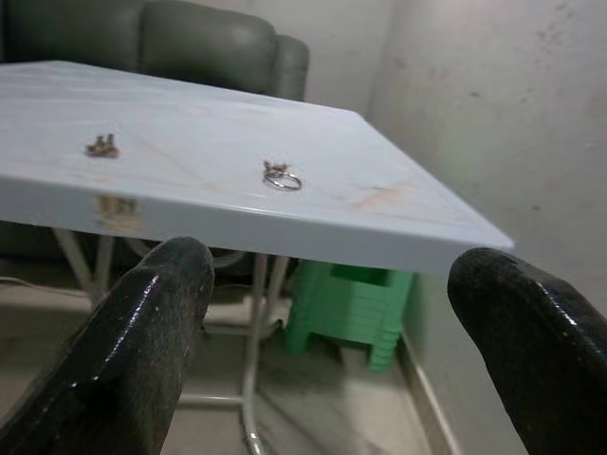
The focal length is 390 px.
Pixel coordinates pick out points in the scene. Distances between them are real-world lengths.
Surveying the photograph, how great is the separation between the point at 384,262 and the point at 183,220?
0.598 ft

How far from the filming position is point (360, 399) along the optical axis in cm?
98.8

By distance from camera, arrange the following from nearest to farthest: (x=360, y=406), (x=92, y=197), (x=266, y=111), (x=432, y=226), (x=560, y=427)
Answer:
(x=560, y=427)
(x=92, y=197)
(x=432, y=226)
(x=266, y=111)
(x=360, y=406)

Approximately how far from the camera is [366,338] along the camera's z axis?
1.058m

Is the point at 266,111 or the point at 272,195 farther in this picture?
the point at 266,111

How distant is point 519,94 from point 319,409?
33.62 inches

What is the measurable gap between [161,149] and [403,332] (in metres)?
0.927

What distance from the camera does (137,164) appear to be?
1.209ft

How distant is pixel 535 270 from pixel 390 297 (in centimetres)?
96.4

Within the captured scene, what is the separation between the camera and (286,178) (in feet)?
1.372

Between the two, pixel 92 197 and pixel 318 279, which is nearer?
pixel 92 197

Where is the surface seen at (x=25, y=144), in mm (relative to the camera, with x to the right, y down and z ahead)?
(-263, -77, 358)

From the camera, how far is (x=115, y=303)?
0.218ft

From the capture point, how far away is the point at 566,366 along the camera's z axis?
6.3cm

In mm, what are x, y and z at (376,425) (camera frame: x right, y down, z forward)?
(168, 483, 938)

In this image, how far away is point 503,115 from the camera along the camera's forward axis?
2.844 ft

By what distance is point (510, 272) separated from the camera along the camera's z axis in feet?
0.261

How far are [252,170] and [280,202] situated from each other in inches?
3.22

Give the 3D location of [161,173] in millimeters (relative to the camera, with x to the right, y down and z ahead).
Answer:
(-136, -49, 361)

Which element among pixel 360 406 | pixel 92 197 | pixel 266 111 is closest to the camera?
pixel 92 197

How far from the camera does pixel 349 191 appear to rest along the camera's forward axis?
1.403 ft

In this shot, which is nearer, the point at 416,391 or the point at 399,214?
the point at 399,214

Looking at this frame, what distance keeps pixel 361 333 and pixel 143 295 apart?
103.7cm
